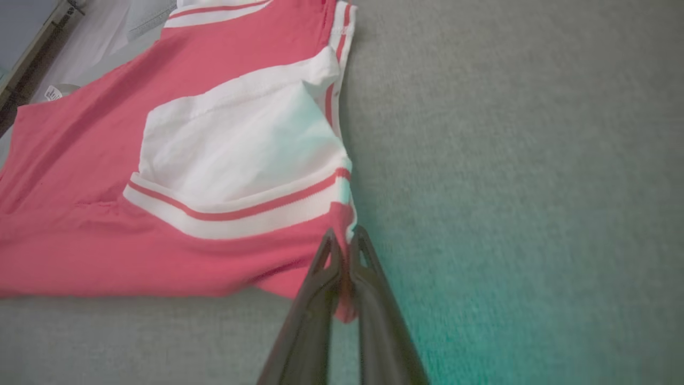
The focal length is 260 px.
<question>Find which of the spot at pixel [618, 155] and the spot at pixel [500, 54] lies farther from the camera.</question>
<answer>the spot at pixel [500, 54]</answer>
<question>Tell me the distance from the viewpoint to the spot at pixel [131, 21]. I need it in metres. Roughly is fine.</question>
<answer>0.50 metres</answer>
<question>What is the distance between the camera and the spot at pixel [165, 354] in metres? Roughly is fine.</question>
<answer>0.15 metres</answer>
